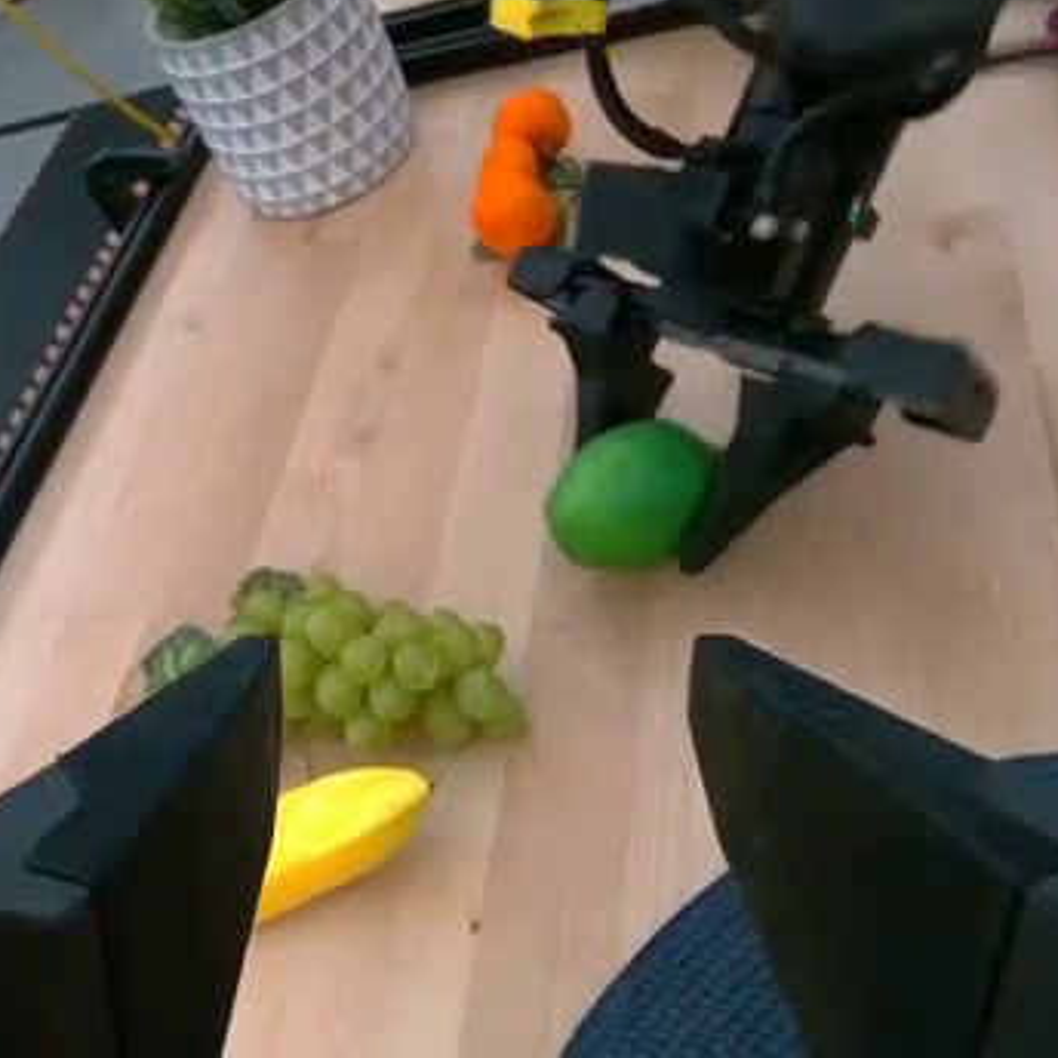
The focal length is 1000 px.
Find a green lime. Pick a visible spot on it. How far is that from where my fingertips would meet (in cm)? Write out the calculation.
Where the fingertips would meet: pixel (484, 688), depth ≈ 11.0 cm
Green lime: pixel (635, 484), depth ≈ 35.7 cm
Forward = object depth - fingertip depth = 35.7 - 11.0 = 24.7 cm
Right of the fingertips ≈ 7.7 cm
Down from the fingertips ≈ -3.0 cm
Straight-line distance = sqrt(forward^2 + right^2 + down^2) = sqrt(24.7^2 + 7.7^2 + (-3.0)^2) = 26.0 cm
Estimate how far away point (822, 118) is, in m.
0.301
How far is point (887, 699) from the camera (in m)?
0.335
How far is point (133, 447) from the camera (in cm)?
56.2
